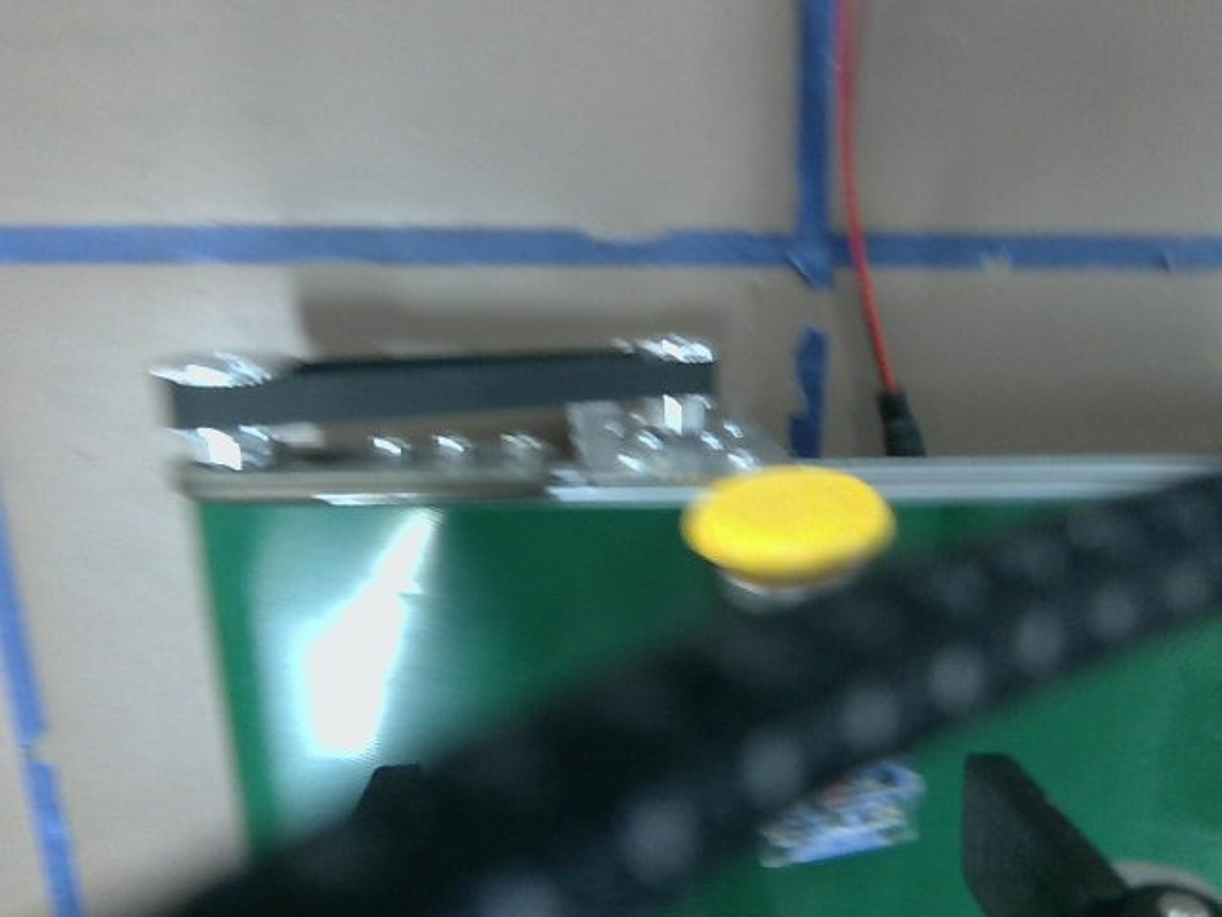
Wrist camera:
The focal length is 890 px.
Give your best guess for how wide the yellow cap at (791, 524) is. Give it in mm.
roughly 26 mm

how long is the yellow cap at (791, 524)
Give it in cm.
I'd say 4.5 cm.

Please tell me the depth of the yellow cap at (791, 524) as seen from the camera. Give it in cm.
Around 18.7 cm.

